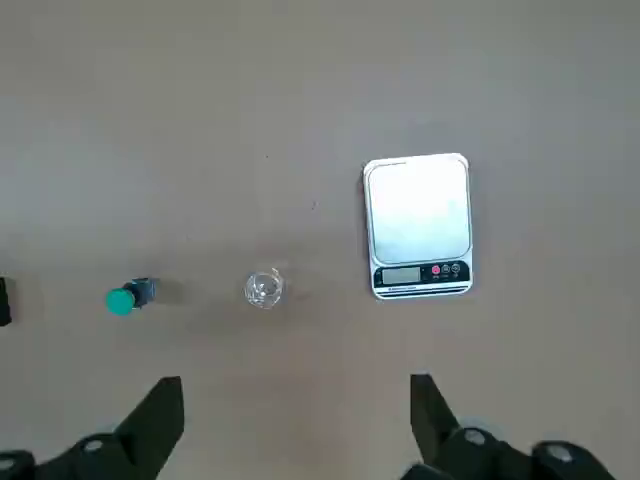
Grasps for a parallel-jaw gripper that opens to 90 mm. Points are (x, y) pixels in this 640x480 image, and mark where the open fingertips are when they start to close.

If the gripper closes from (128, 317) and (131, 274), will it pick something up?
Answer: Yes

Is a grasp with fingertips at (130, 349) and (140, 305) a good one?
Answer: No

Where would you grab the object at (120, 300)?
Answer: [[121, 278], [141, 314]]

